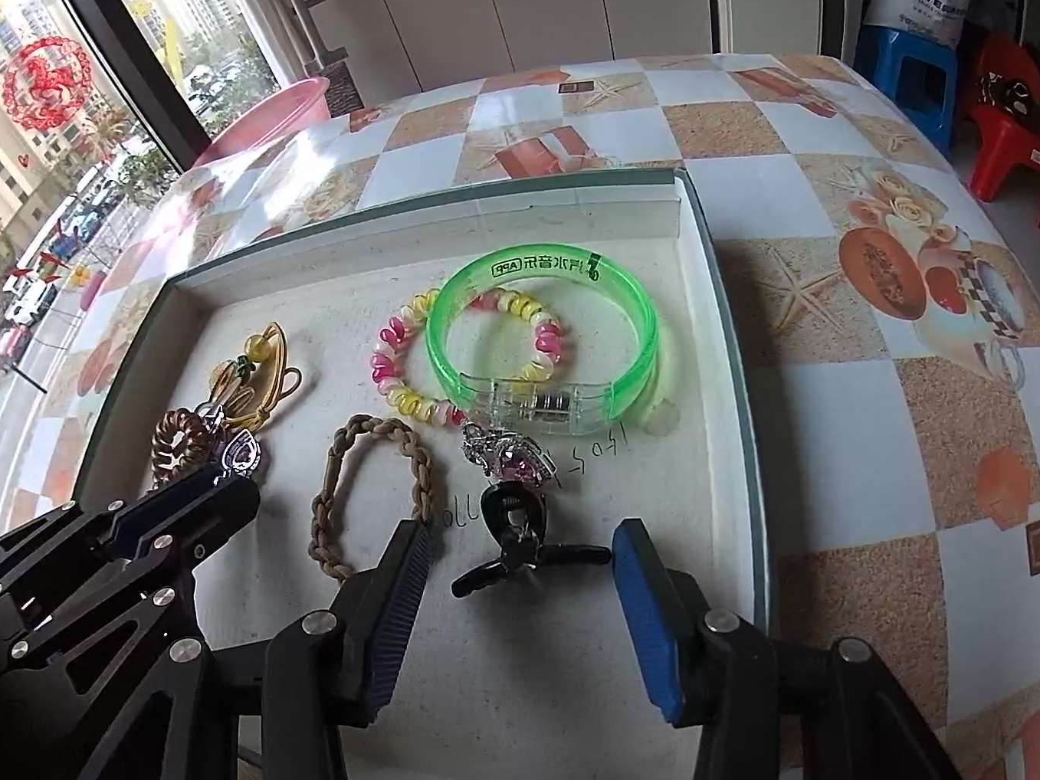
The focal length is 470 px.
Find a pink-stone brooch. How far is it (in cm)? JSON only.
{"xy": [508, 459], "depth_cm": 13.7}
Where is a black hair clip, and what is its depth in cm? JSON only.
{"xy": [520, 543], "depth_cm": 12.0}
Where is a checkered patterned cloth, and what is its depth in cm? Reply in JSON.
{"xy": [914, 390], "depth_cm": 12.7}
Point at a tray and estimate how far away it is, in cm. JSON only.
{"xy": [730, 352], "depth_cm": 11.9}
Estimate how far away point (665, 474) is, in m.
0.138
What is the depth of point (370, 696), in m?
0.066
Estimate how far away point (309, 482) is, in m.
0.164
